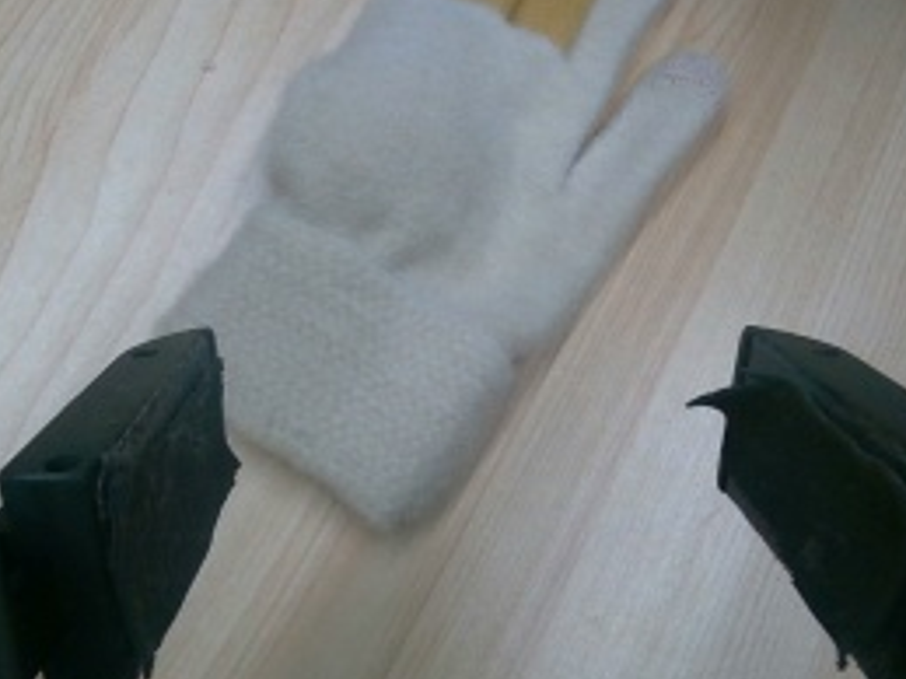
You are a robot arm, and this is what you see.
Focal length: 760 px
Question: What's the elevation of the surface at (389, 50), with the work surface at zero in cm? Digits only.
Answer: 2.1

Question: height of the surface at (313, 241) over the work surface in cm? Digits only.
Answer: 2.4

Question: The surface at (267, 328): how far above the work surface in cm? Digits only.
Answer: 1.9

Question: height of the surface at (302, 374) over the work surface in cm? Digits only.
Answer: 1.8

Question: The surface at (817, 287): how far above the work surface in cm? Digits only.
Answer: 0.0

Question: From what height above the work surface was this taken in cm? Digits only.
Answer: 18.1

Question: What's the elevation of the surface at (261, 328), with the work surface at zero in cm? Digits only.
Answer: 1.9

